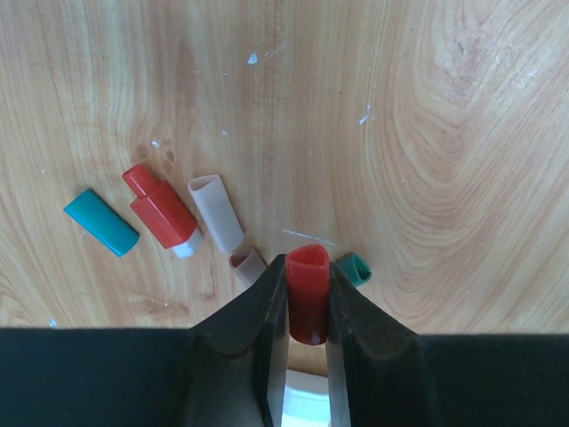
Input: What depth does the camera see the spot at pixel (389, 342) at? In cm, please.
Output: ~7.1 centimetres
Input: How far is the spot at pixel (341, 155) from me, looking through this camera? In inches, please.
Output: ~5.3 inches
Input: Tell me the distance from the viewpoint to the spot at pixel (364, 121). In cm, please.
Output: ~12.5 centimetres
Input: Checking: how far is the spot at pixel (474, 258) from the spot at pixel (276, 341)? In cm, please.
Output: ~9.7 centimetres
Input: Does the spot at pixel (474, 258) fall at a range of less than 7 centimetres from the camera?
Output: no
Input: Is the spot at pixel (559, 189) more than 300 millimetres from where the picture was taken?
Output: no
